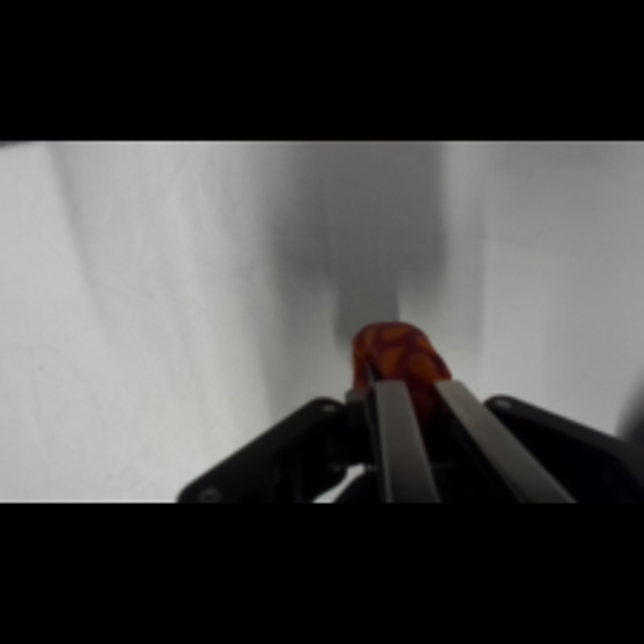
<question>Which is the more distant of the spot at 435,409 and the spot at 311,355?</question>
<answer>the spot at 311,355</answer>
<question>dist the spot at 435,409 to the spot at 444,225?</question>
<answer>0.120m</answer>
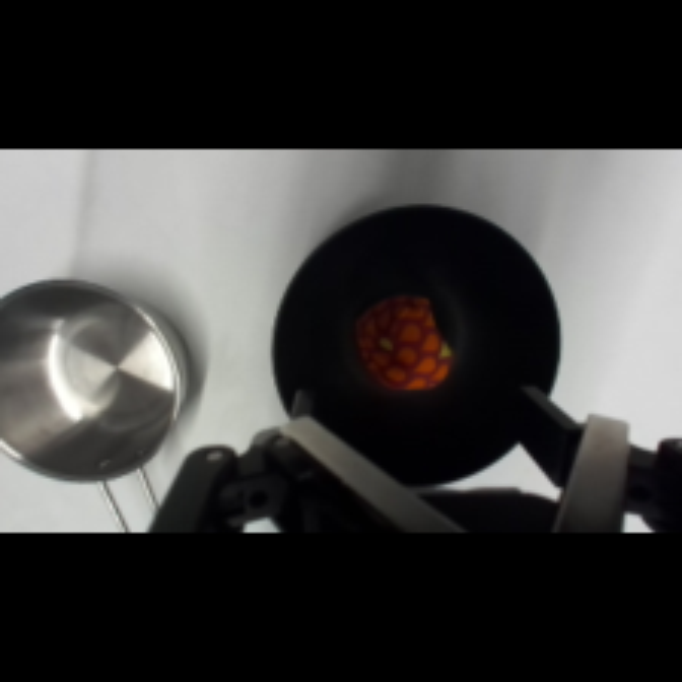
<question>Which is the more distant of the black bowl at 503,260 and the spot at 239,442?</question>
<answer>the spot at 239,442</answer>
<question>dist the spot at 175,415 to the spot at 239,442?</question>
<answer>0.067m</answer>
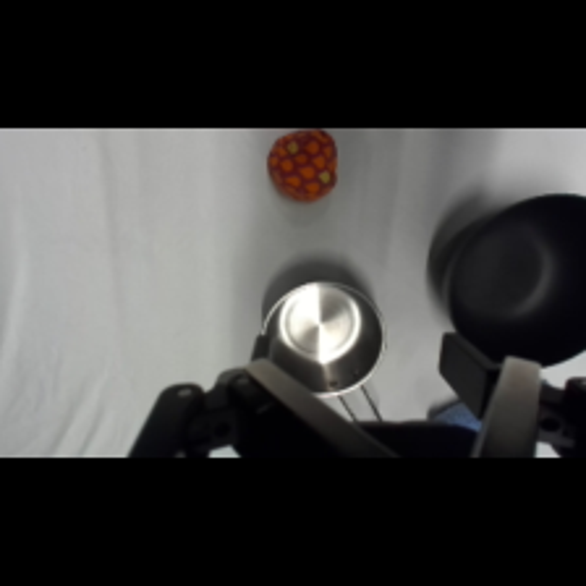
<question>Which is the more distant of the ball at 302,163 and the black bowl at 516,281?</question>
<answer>the black bowl</answer>
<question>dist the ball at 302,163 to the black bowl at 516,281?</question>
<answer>0.275m</answer>
